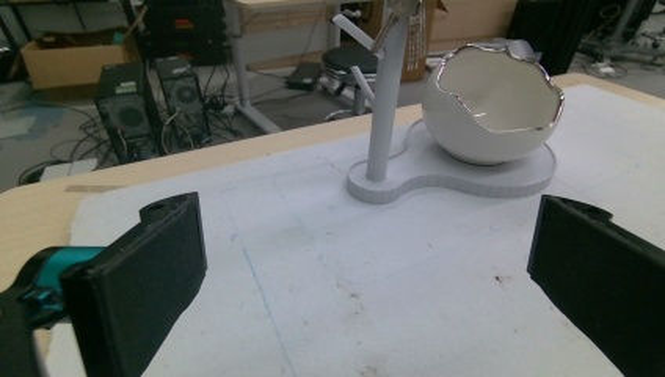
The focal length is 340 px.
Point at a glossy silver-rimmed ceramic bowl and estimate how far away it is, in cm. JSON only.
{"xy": [493, 101], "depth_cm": 39.7}
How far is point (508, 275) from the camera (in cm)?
26.9
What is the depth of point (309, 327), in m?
0.231
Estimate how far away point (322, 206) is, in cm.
33.2
